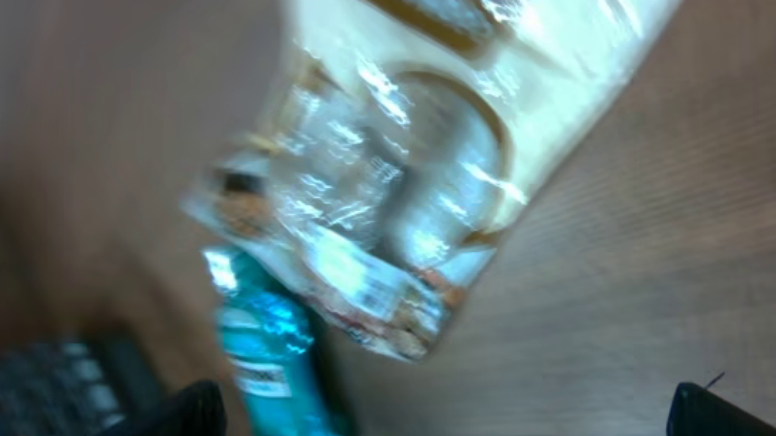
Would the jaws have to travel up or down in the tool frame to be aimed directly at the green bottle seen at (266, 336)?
Down.
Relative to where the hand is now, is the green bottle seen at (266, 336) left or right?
Left.
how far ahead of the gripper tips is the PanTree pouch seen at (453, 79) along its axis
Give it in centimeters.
12.7 centimeters.
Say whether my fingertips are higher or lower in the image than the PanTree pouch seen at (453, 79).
Lower.
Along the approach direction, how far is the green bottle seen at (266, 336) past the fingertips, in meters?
0.161 meters.
